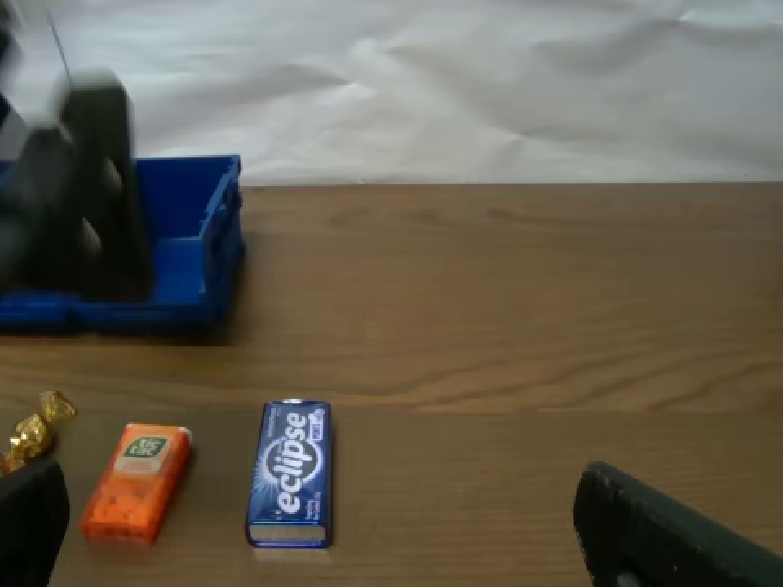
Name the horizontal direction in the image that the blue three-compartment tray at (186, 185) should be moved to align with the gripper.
right
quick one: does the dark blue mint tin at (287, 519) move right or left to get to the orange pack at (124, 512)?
left
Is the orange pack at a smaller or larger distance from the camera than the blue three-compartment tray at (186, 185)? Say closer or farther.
closer
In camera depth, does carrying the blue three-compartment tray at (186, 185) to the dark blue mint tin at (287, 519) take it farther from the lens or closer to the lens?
closer
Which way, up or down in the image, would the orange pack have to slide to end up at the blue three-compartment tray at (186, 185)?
up
